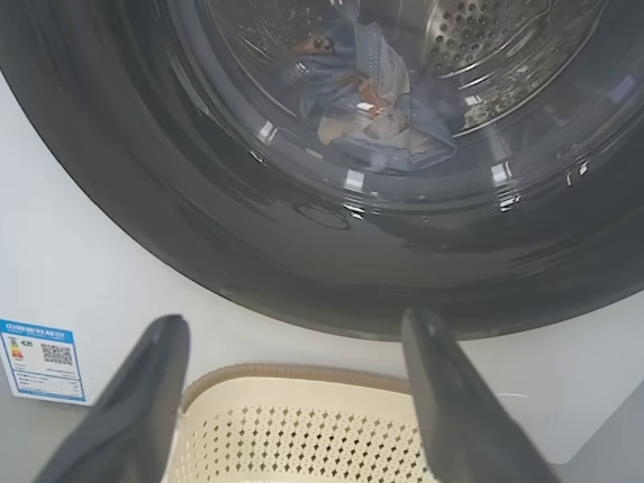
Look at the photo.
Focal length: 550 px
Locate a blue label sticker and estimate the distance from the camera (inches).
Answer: 41,358, 18.9 in
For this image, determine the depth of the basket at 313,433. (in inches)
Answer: 19.5 in
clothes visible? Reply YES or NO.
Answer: YES
